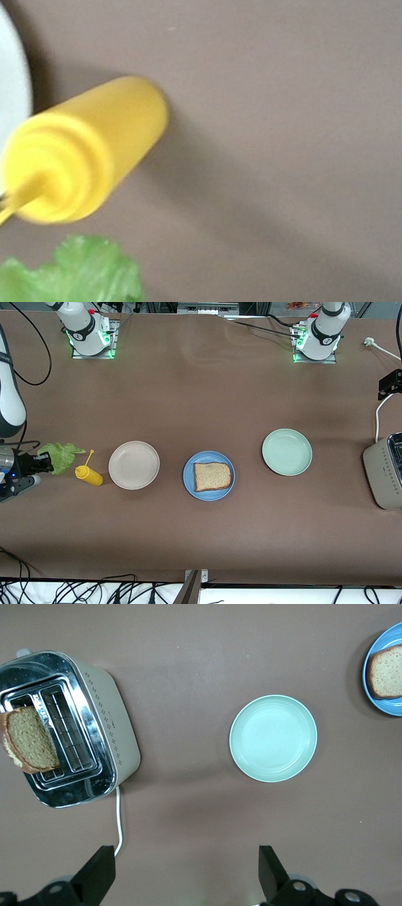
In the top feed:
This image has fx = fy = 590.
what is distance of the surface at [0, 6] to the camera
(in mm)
370 millimeters
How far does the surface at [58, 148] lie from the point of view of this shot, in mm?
230 millimeters
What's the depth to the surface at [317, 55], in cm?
35.0 centimeters
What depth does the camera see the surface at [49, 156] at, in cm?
23.0 centimeters
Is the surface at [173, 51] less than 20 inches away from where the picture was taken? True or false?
true
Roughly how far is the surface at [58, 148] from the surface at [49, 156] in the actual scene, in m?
0.005 meters
